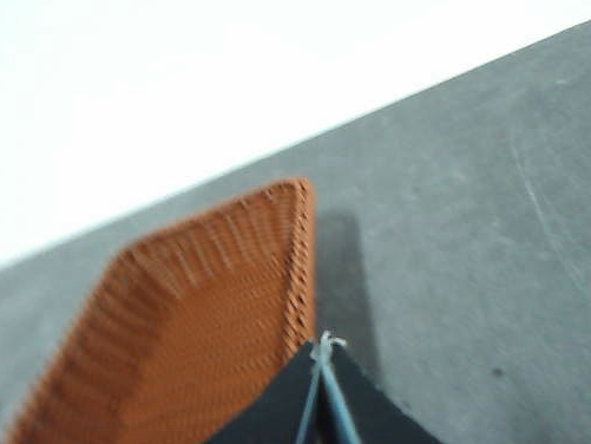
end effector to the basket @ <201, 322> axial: 26 cm
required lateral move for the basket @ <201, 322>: left
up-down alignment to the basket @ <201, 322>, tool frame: down 14 cm
